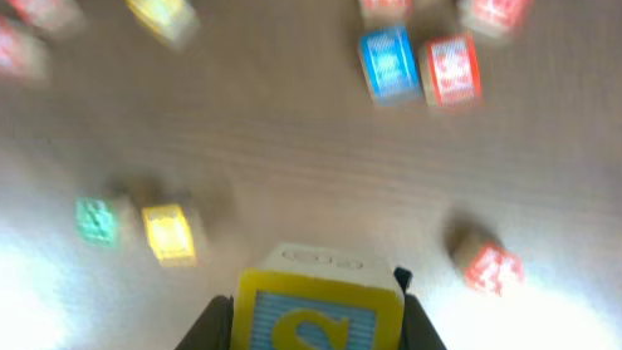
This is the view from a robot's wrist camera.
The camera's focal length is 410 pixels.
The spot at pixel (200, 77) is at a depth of 31.3 cm.
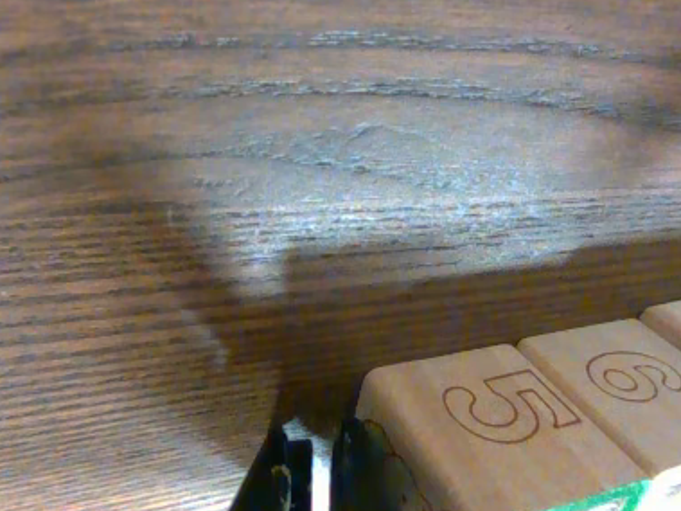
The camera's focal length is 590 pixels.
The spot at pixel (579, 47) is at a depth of 8.1 cm.
